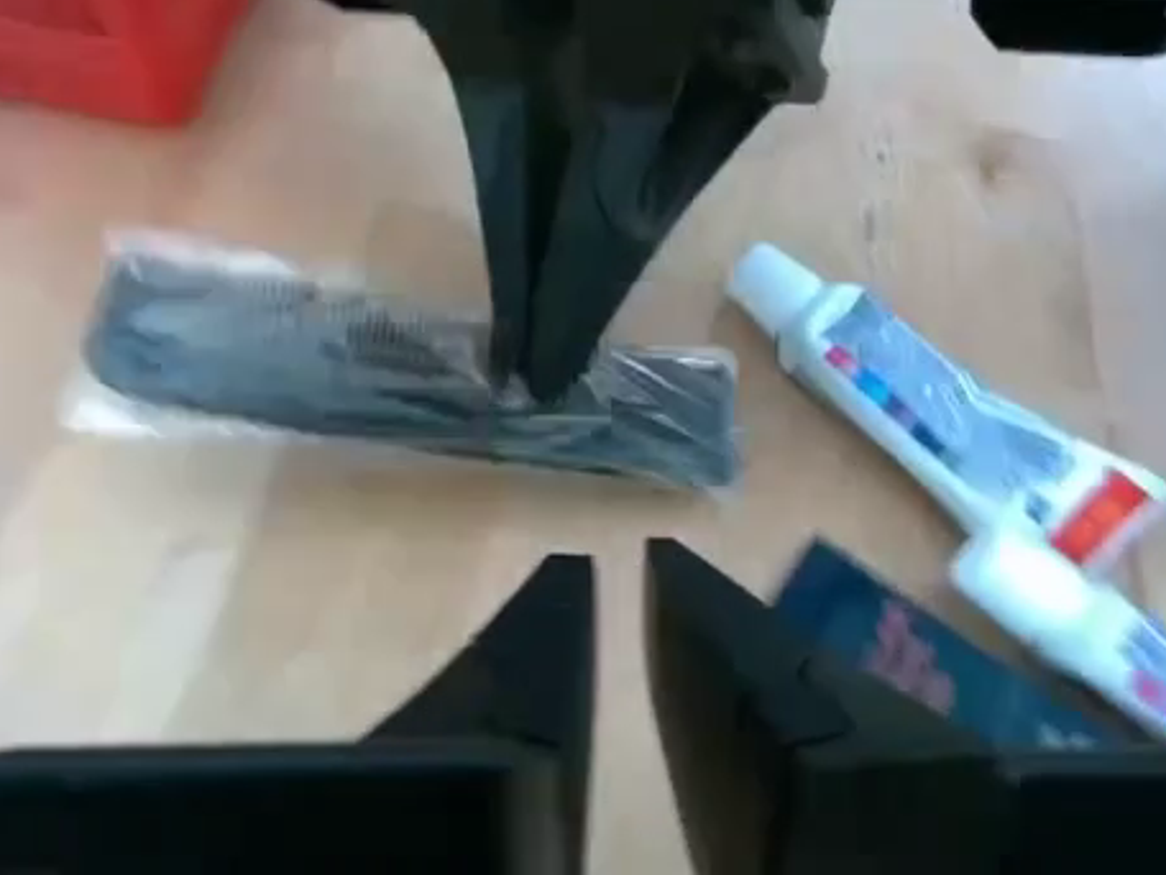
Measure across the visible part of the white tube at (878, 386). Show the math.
Actual size: about 9.9 cm
Opposite edges: (729, 292), (1124, 543)
Apparent size = sqrt((1124 - 729)^2 + (543 - 292)^2) = 468 px
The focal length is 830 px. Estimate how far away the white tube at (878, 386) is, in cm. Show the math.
Depth = focal length * actual size / apparent size = 830 * 9.9 / 468 = 17.6 cm
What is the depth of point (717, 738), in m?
0.075
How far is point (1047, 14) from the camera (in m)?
0.122
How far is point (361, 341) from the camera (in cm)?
14.6
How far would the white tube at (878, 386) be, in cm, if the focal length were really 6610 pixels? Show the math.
Depth = focal length * actual size / apparent size = 6610 * 9.9 / 468 = 139.8 cm
